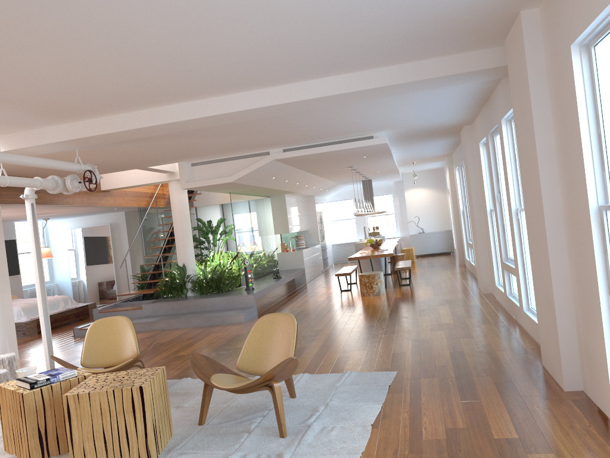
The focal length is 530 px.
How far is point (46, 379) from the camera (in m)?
3.888
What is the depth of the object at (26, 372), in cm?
404.2
